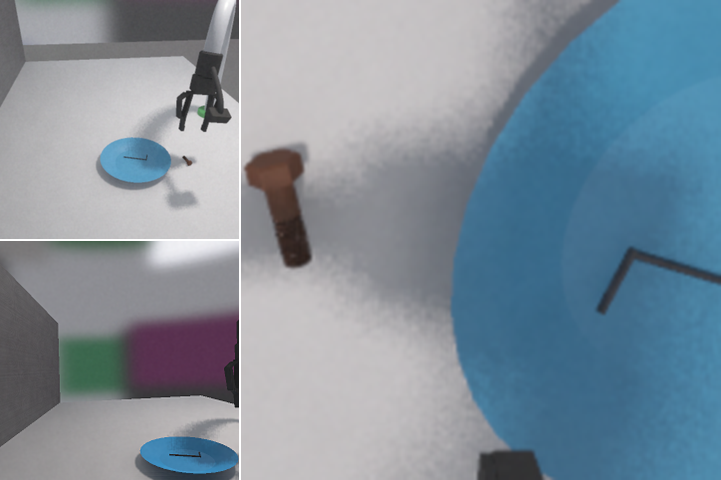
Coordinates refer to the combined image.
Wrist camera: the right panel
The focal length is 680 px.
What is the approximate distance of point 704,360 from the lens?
0.297 meters

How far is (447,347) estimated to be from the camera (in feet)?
0.854

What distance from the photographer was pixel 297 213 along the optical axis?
8.11 inches

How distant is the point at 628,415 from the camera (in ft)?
0.948
